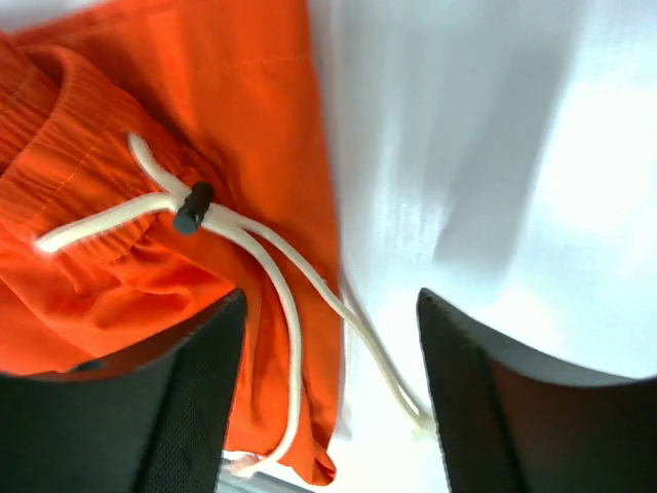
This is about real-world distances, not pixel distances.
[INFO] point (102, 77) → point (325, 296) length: 137 mm.
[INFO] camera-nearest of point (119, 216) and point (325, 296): Point (119, 216).
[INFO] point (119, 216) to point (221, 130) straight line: 56 mm.
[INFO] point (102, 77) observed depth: 164 mm.
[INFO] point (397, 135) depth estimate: 149 mm.
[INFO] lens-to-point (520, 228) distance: 150 mm.
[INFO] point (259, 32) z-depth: 148 mm.
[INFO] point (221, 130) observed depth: 175 mm.
